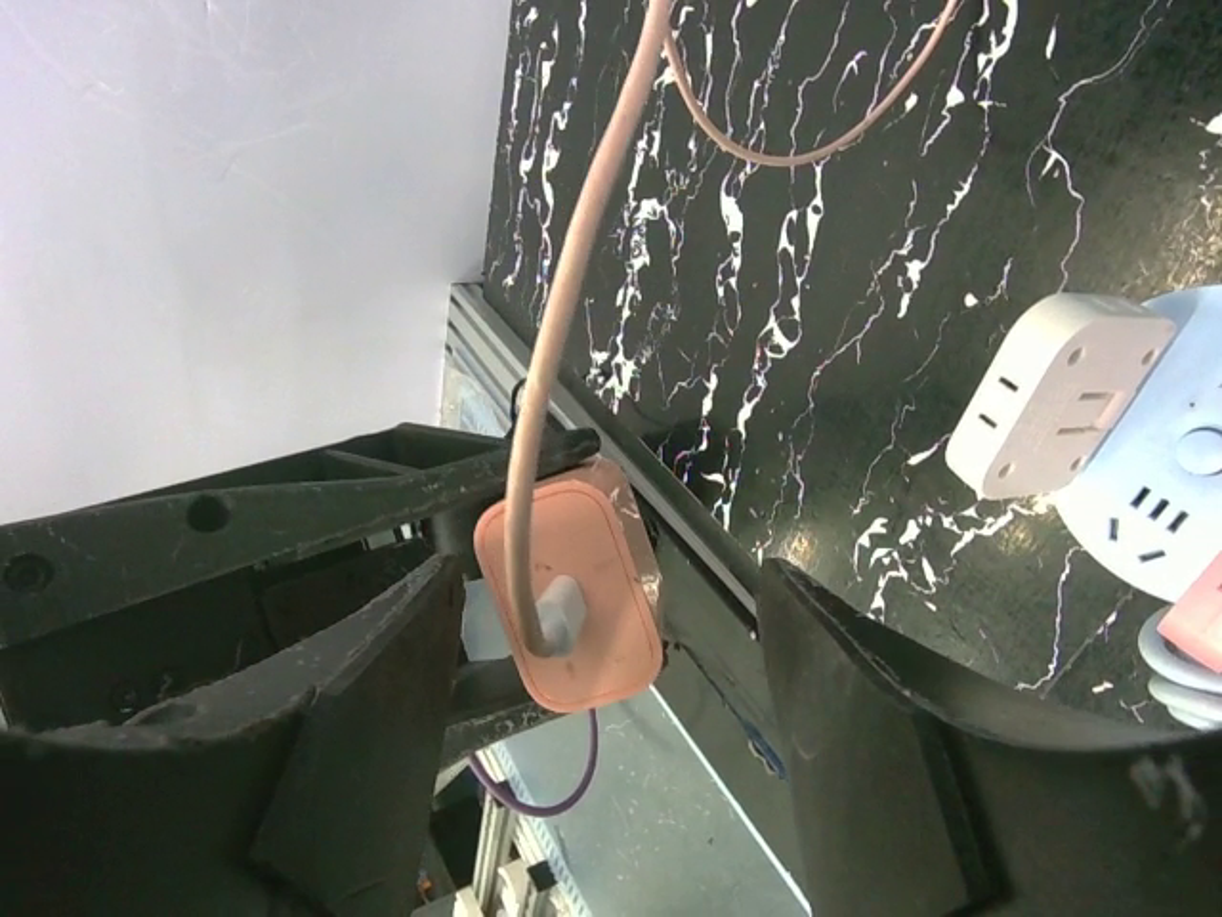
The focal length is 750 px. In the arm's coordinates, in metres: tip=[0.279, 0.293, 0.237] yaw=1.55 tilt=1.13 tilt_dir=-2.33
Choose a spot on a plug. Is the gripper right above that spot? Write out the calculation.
Plug: at (568, 598)
Spot straight below the gripper: (609, 564)
Offset right in the image ≈ 0.007 m (as if seen from straight overhead; perspective puts the point's pixel left of the landing spot)
Offset up in the image ≈ -0.002 m
Image right, in the arm's axes = (cos(yaw), sin(yaw)) = (cos(1.55), sin(1.55)) = (0.021, 1.000)
Image up, in the arm's axes = (-sin(yaw), cos(yaw)) = (-1.000, 0.021)
Move = offset right × image right + offset up × image up = 0.007 × (0.021, 1.000) + (-0.002) × (-1.000, 0.021) = (0.002, 0.007) m
New position = tip + move = (0.279, 0.293) + (0.002, 0.007) = (0.281, 0.300) m
Length of the move = √(0.002² + 0.007²) = 0.007 m
Lined up (within 0.02 m)? 0.007 < 0.02, so yes
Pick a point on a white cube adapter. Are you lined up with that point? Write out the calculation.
White cube adapter: at (1060, 392)
Spot straight below the gripper: (609, 564)
Offset right in the image ≈ 0.007 m
Offset up in the image ≈ 0.025 m
Image right, in the arm's axes = (cos(yaw), sin(yaw)) = (cos(1.55), sin(1.55)) = (0.021, 1.000)
Image up, in the arm's axes = (-sin(yaw), cos(yaw)) = (-1.000, 0.021)
Move = offset right × image right + offset up × image up = 0.007 × (0.021, 1.000) + 0.025 × (-1.000, 0.021) = (-0.025, 0.008) m
New position = tip + move = (0.279, 0.293) + (-0.025, 0.008) = (0.254, 0.301) m
Length of the move = √((-0.025)² + 0.008²) = 0.026 m
Lined up (within 0.02 m)? 0.026 ≥ 0.02, so no
